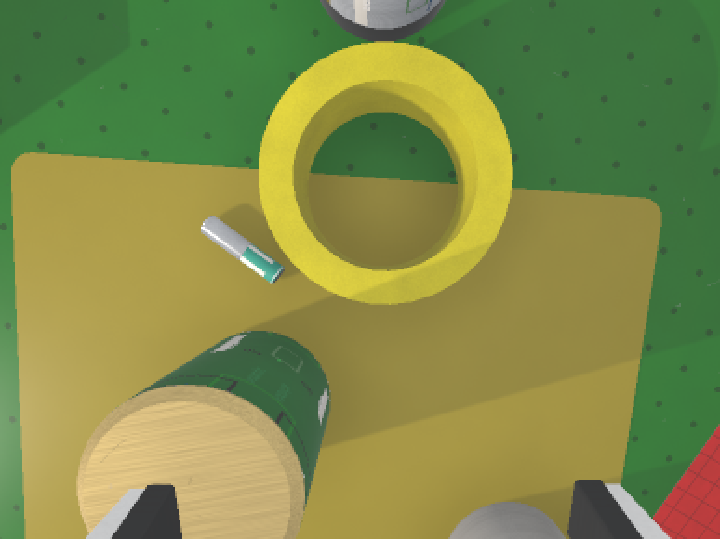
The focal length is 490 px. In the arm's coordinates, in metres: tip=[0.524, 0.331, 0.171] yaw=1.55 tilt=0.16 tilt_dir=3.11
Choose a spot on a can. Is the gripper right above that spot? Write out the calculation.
Can: at (218, 458)
Spot straight below the gripper: (373, 360)
Offset right in the picture ≈ -0.049 m
Offset up in the picture ≈ -0.005 m
Picture right, in the arm's axes = (cos(yaw), sin(yaw)) = (cos(1.55), sin(1.55)) = (0.021, 1.000)
Picture up, in the arm's axes = (-sin(yaw), cos(yaw)) = (-1.000, 0.021)
Move = offset right × picture right + offset up × picture up = -0.049 × (0.021, 1.000) + (-0.005) × (-1.000, 0.021) = (0.004, -0.049) m
Goal = tip + move = (0.524, 0.331) + (0.004, -0.049) = (0.528, 0.282) m
Distance to move = √(0.004² + (-0.049)²) = 0.049 m
Lined up (within 0.02 m)? 0.049 ≥ 0.02, so no
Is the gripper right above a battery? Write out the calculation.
Battery: at (242, 249)
Spot straight below the gripper: (373, 360)
Offset right in the picture ≈ -0.063 m
Offset up in the picture ≈ 0.059 m
Picture right, in the arm's axes = (cos(yaw), sin(yaw)) = (cos(1.55), sin(1.55)) = (0.021, 1.000)
Picture up, in the arm's axes = (-sin(yaw), cos(yaw)) = (-1.000, 0.021)
Move = offset right × picture right + offset up × picture up = -0.063 × (0.021, 1.000) + 0.059 × (-1.000, 0.021) = (-0.060, -0.062) m
Goal = tip + move = (0.524, 0.331) + (-0.060, -0.062) = (0.464, 0.269) m
Distance to move = √((-0.060)² + (-0.062)²) = 0.086 m
Lined up (within 0.02 m)? 0.086 ≥ 0.02, so no
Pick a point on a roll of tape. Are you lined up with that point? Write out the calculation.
Roll of tape: at (402, 93)
Spot straight below the gripper: (373, 360)
Offset right in the picture ≈ 0.013 m
Offset up in the picture ≈ 0.125 m
Picture right, in the arm's axes = (cos(yaw), sin(yaw)) = (cos(1.55), sin(1.55)) = (0.021, 1.000)
Picture up, in the arm's axes = (-sin(yaw), cos(yaw)) = (-1.000, 0.021)
Move = offset right × picture right + offset up × picture up = 0.013 × (0.021, 1.000) + 0.125 × (-1.000, 0.021) = (-0.125, 0.016) m
Goal = tip + move = (0.524, 0.331) + (-0.125, 0.016) = (0.399, 0.347) m
Distance to move = √((-0.125)² + 0.016²) = 0.126 m
Lined up (within 0.02 m)? 0.126 ≥ 0.02, so no
